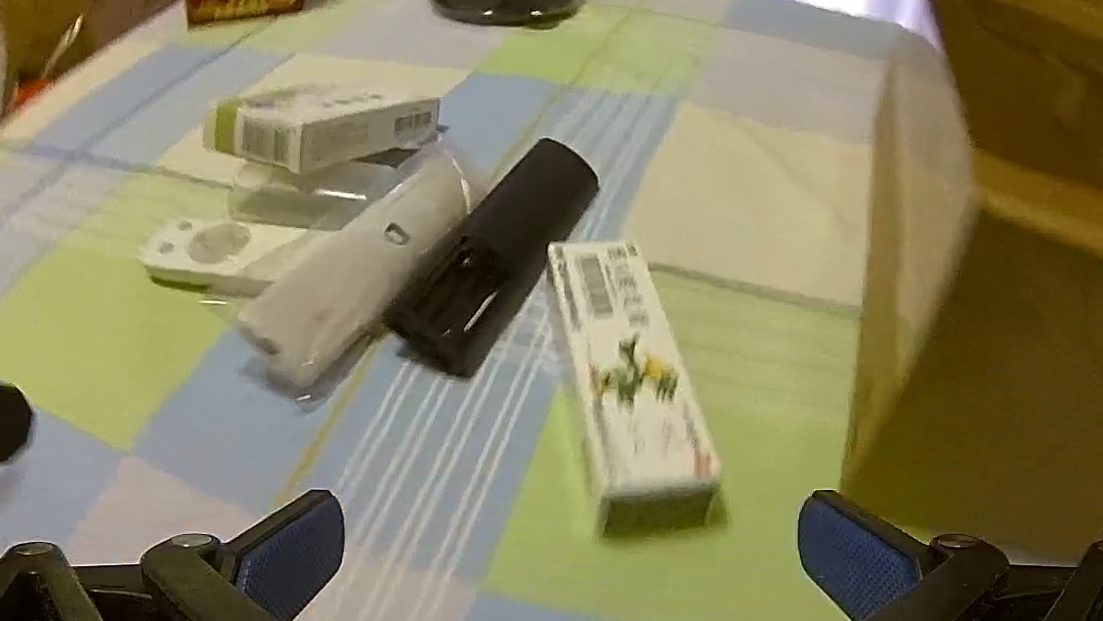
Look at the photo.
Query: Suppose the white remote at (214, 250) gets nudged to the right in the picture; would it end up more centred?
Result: Yes.
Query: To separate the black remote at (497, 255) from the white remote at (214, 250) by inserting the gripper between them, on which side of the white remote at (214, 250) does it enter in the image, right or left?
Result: Right.
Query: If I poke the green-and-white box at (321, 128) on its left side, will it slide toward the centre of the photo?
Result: Yes.
